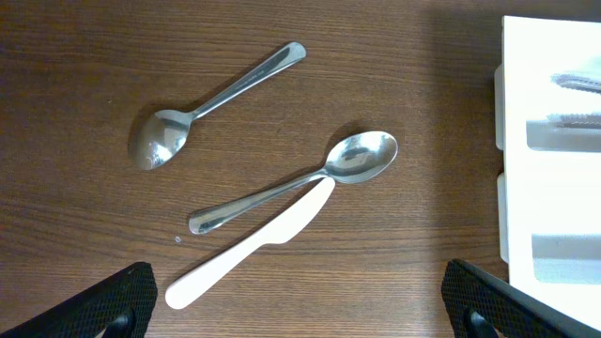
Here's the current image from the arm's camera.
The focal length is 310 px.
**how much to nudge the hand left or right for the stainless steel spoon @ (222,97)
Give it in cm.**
7.3 cm left

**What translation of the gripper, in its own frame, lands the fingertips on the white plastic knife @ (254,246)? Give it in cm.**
4.1 cm left, 10.6 cm down and 14.0 cm forward

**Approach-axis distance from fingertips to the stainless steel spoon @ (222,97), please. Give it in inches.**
8.3 in

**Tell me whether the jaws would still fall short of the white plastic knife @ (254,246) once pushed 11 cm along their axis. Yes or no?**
yes

